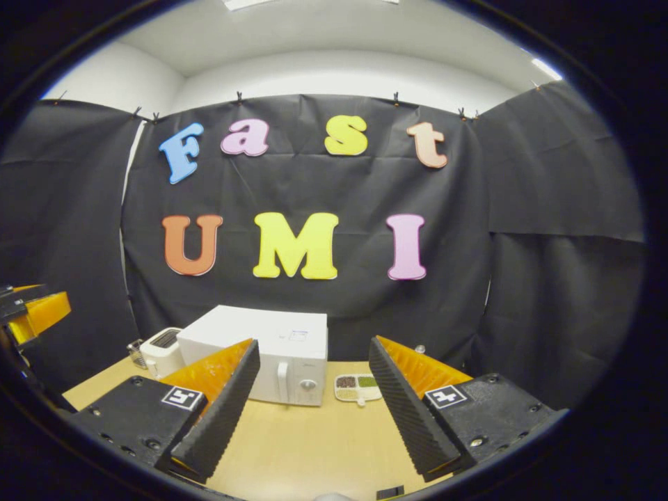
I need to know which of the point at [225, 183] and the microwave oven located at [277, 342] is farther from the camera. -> point at [225, 183]
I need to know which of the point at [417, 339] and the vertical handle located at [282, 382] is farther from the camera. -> point at [417, 339]
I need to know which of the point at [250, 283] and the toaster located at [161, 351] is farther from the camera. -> point at [250, 283]
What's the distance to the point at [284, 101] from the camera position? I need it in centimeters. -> 84.5
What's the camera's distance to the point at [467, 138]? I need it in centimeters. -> 87.6
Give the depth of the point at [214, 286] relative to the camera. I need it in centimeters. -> 87.6
